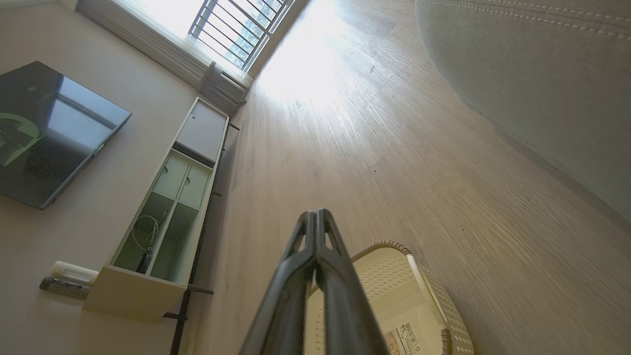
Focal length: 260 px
How far off is the TV at [34, 129] from whoever took this picture? -> 1.46 m.
Is the gap between the camera and pixel [162, 36] smaller than 4.7 m? -> Yes.
Would you say the low cabinet at [169, 208] sits under 0.8 m away from the camera? -> No.
Give me the range from the camera to pixel [460, 60]. -> 0.30 m.
Along the viewing direction, how far away is the basket at [397, 280]? -> 0.46 m.
Which of these is closer to the viewer: pixel [157, 6] or pixel [589, 284]? -> Pixel [589, 284].
How far is it from the TV at [34, 129] over to the low cabinet at [169, 208]? -> 0.95 m.
From the camera, how far is pixel [167, 181]? -> 1.59 m.
